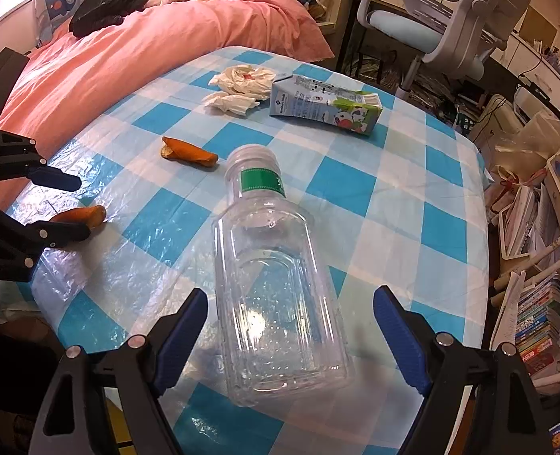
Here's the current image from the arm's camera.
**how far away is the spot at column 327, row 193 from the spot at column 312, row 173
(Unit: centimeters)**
The distance separating the spot at column 312, row 173 and the spot at column 327, row 193 is roughly 2.5 cm.

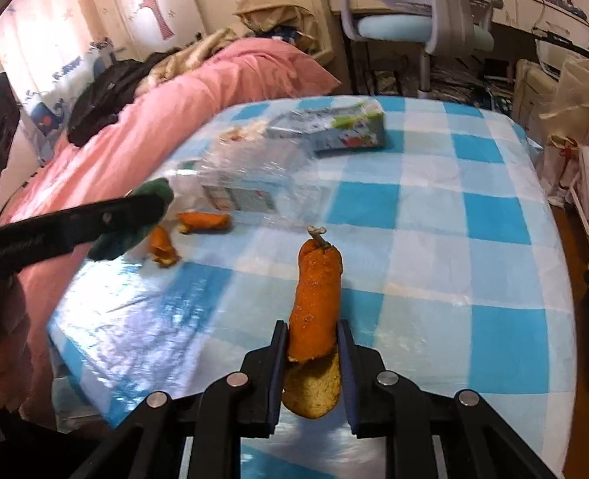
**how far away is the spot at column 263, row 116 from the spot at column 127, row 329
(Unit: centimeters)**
The distance separating the spot at column 127, row 329 and the spot at column 263, row 116 is roughly 35.5 cm.

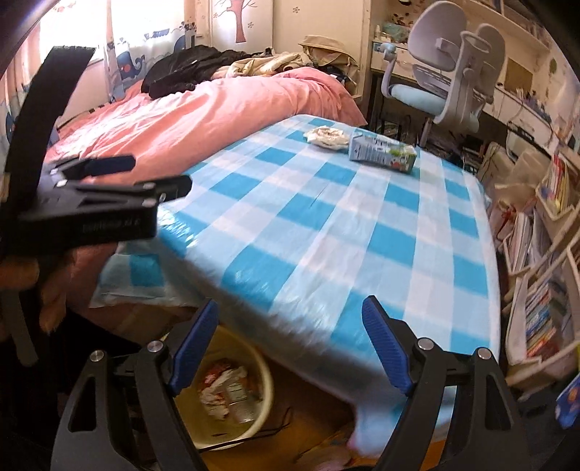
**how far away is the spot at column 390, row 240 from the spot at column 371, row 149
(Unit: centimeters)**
The distance separating the spot at column 371, row 149 and the spot at column 390, row 240 is roughly 19.0 cm.

